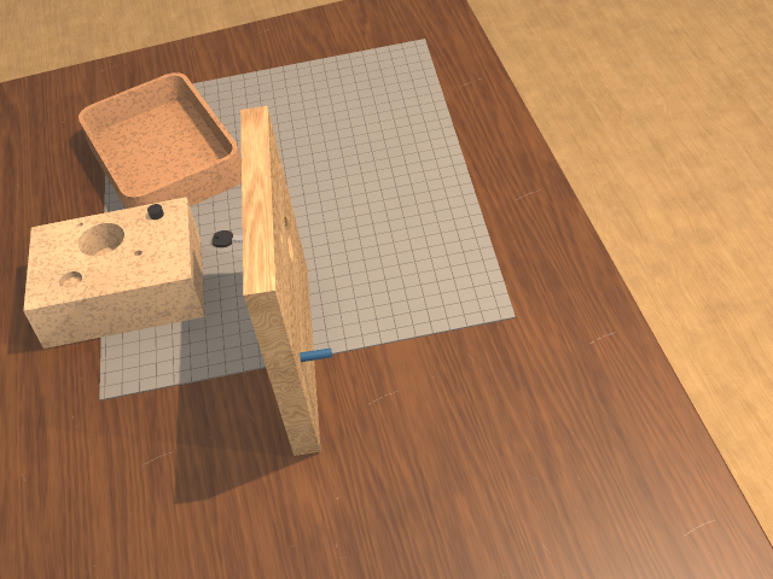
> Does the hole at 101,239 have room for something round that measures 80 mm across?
No
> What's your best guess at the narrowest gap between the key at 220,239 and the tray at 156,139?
Approx. 57 mm
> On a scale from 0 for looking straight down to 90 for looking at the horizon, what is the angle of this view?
Approx. 43 degrees
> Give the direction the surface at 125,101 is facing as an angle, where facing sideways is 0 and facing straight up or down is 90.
Approx. 1 degree
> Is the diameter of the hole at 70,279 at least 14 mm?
Yes
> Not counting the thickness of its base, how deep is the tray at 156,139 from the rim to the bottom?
Approx. 33 mm
